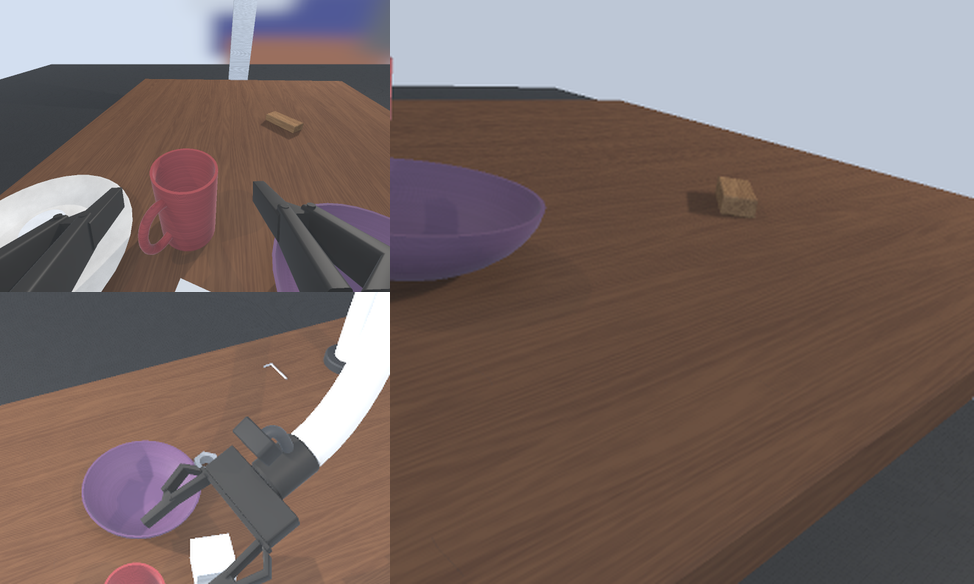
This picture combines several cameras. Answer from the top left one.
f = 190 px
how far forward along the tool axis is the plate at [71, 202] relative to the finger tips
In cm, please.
I'd say 12.6 centimetres.
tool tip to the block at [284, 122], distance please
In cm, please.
approx 39.0 centimetres
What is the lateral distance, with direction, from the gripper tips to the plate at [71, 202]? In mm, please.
It comes to 185 millimetres left.
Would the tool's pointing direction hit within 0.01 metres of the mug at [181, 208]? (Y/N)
N
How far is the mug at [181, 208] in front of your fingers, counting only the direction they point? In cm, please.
Still 2.6 centimetres.
